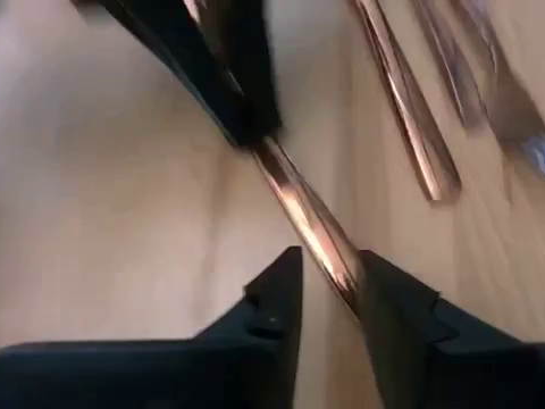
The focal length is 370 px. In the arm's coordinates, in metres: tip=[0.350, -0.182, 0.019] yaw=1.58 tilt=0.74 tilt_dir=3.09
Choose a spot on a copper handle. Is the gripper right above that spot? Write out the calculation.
Copper handle: pixel (308, 222)
Spot straight below the gripper: (324, 287)
Offset right in the picture ≈ -0.006 m
Offset up in the picture ≈ 0.025 m
Picture right, in the arm's axes = (cos(yaw), sin(yaw)) = (cos(1.58), sin(1.58)) = (-0.009, 1.000)
Picture up, in the arm's axes = (-sin(yaw), cos(yaw)) = (-1.000, -0.009)
Move = offset right × picture right + offset up × picture up = -0.006 × (-0.009, 1.000) + 0.025 × (-1.000, -0.009) = (-0.025, -0.006) m
New position = tip + move = (0.350, -0.182) + (-0.025, -0.006) = (0.325, -0.188) m
Length of the move = √((-0.025)² + (-0.006)²) = 0.026 m
Lined up (within 0.02 m)? 0.026 ≥ 0.02, so no
